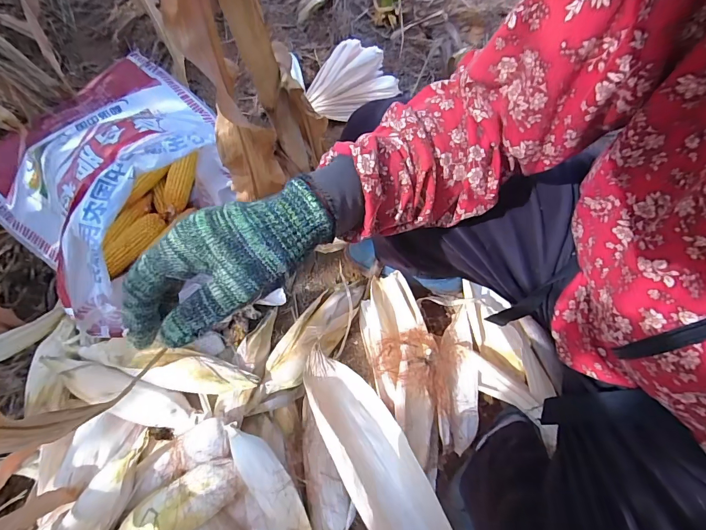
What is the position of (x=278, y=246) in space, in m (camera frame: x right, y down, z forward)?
(-0.050, -0.012, 0.252)

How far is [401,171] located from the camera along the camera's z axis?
0.292 m

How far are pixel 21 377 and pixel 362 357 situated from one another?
0.686 m

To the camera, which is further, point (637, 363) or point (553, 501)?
point (553, 501)

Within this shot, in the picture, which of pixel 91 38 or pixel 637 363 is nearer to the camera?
pixel 637 363

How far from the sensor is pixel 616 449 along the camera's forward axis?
0.350m

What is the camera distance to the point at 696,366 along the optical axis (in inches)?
9.16

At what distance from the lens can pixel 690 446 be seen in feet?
1.084

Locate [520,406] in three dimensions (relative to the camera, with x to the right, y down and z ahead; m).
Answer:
(0.265, 0.224, 0.590)

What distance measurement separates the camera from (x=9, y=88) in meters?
0.891

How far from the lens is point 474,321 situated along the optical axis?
67.5 centimetres

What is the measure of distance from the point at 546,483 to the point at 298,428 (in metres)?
0.412

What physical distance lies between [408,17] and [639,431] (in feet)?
3.582

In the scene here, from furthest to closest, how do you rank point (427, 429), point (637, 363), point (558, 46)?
point (427, 429) → point (637, 363) → point (558, 46)

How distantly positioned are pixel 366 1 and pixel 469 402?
113.9cm

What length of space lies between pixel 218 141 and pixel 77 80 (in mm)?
991

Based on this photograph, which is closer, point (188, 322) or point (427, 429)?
point (188, 322)

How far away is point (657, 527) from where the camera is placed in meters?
0.300

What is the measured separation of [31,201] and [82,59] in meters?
0.580

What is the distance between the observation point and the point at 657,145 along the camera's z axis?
23.1cm

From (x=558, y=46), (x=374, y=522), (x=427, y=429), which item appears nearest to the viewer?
(x=558, y=46)

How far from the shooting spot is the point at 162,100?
0.941m

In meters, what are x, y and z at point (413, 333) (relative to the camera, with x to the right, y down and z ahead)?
(0.110, 0.124, 0.676)
